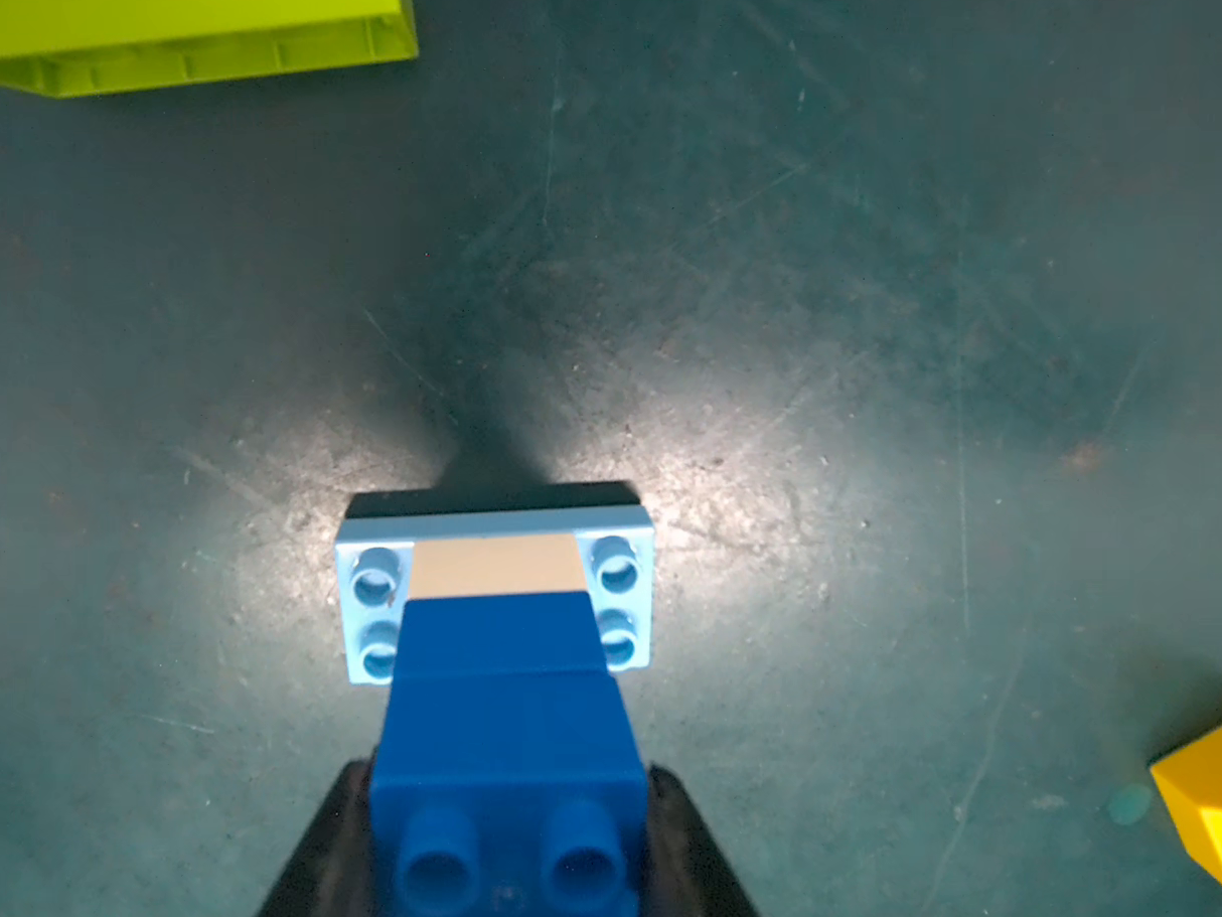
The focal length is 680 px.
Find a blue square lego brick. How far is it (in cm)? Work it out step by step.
Pixel: (485, 634)
Edge pixels: (398, 640), (599, 632)
Apparent span = √((599 − 398)² + (640 − 632)²) = 201 px
Physical span ≈ 2.9 cm
Depth = focal length × physical span ÷ apparent span = 680 × 2.9 ÷ 201 = 9.8 cm
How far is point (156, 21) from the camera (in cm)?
8.5
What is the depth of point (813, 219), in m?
0.118
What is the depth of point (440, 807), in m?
0.074
